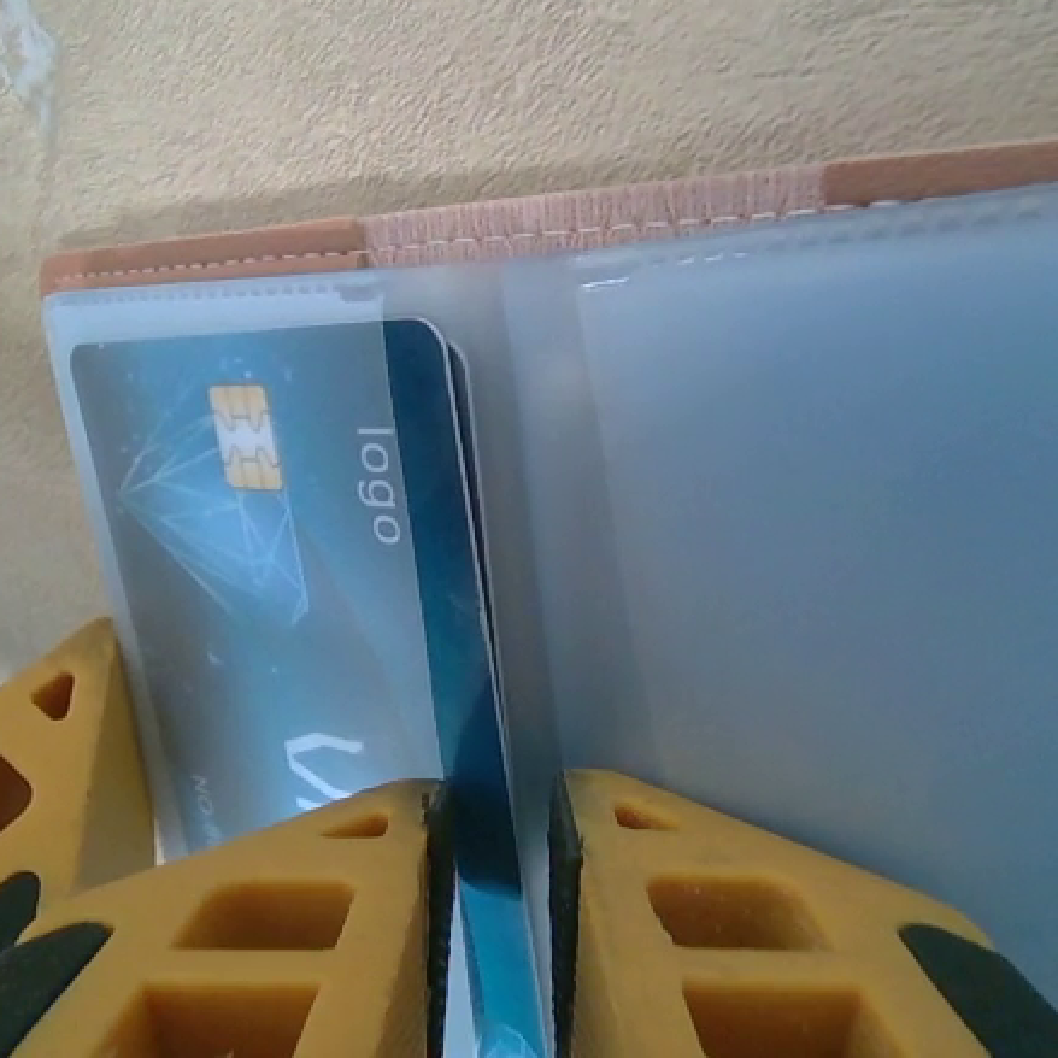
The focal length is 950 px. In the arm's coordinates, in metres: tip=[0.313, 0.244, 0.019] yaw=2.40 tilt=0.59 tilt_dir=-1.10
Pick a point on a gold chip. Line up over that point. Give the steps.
Gold chip: at (247, 439)
Spot straight below the gripper: (513, 808)
Error right in the picture ≈ -0.031 m
Error up in the picture ≈ 0.035 m
Picture right, in the arm's axes = (cos(yaw), sin(yaw)) = (cos(2.40), sin(2.40)) = (-0.737, 0.675)
Picture up, in the arm's axes = (-sin(yaw), cos(yaw)) = (-0.675, -0.737)
Move = error right × picture right + error up × picture up = -0.031 × (-0.737, 0.675) + 0.035 × (-0.675, -0.737) = (-0.001, -0.047) m
Target = tip + move = (0.313, 0.244) + (-0.001, -0.047) = (0.312, 0.197) m
Distance to move = √((-0.001)² + (-0.047)²) = 0.047 m
Lined up before moving (within 0.02 m)? 0.047 ≥ 0.02, so no
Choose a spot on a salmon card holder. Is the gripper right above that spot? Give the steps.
Salmon card holder: at (700, 203)
Spot straight below the gripper: (513, 808)
Error right in the picture ≈ 0.014 m
Error up in the picture ≈ 0.059 m
Picture right, in the arm's axes = (cos(yaw), sin(yaw)) = (cos(2.40), sin(2.40)) = (-0.737, 0.675)
Picture up, in the arm's axes = (-sin(yaw), cos(yaw)) = (-0.675, -0.737)
Move = error right × picture right + error up × picture up = 0.014 × (-0.737, 0.675) + 0.059 × (-0.675, -0.737) = (-0.050, -0.034) m
Target = tip + move = (0.313, 0.244) + (-0.050, -0.034) = (0.263, 0.210) m
Distance to move = √((-0.050)² + (-0.034)²) = 0.060 m
Lined up (within 0.02 m)? 0.060 ≥ 0.02, so no
